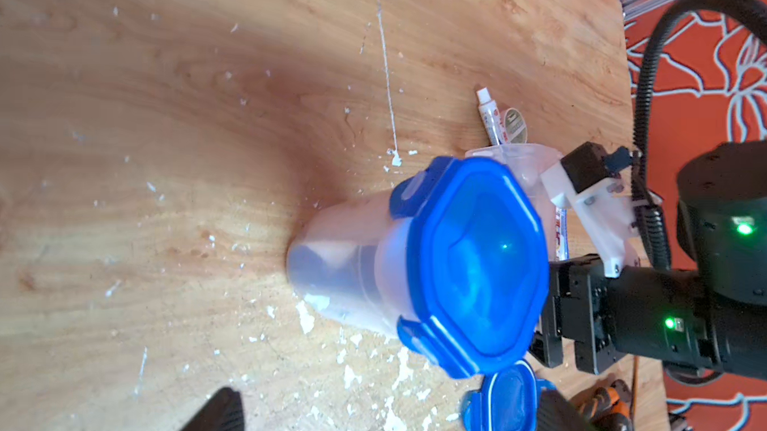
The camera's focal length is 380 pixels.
The lateral correction needed for the small tube at x=488, y=118 is to the right.
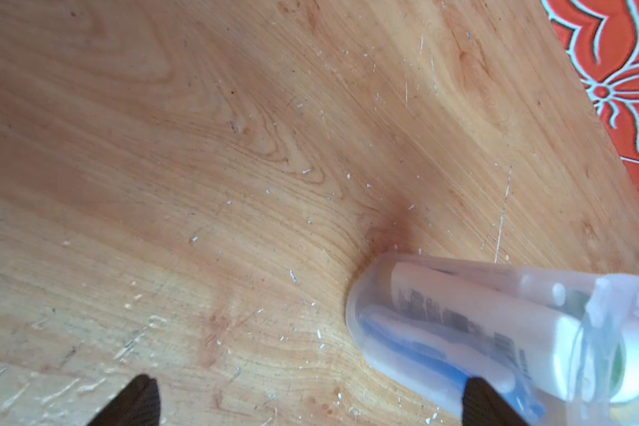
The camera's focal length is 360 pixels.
The lateral correction needed for the packed kit at x=480, y=323 is to the right.
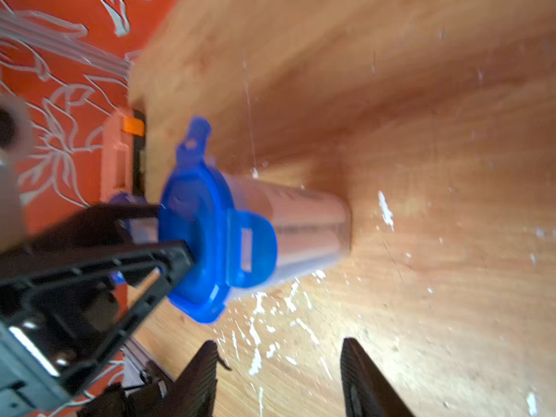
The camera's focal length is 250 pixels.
The lateral correction needed for the blue tabbed lid at x=196, y=234 is to the left.
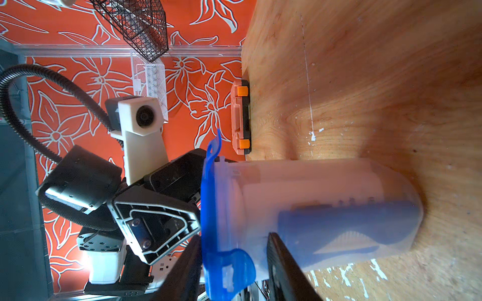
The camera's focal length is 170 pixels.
The lateral correction needed for the toiletry kit at x=339, y=227 is to the right.
